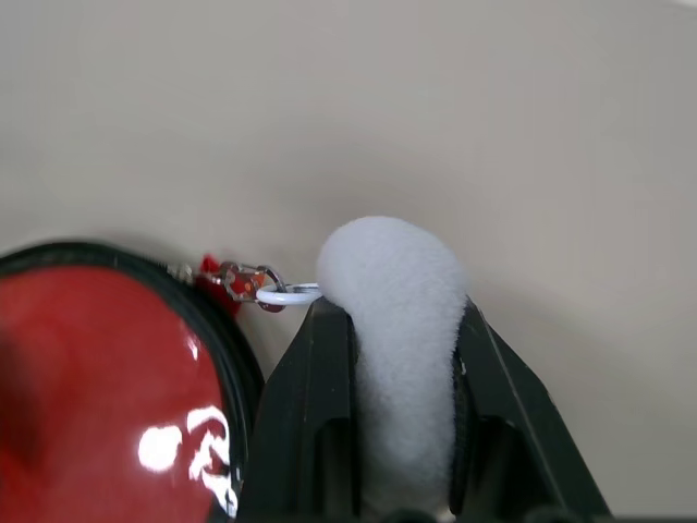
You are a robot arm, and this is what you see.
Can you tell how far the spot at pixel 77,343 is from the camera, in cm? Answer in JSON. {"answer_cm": 16.7}
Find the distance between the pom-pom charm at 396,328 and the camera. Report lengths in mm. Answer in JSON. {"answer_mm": 69}
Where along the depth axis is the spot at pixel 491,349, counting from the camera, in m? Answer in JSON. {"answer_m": 0.067}
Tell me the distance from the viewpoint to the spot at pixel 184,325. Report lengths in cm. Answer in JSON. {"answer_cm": 16.1}
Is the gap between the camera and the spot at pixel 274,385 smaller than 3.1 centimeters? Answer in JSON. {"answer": false}
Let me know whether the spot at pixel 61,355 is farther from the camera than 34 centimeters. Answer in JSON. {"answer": false}
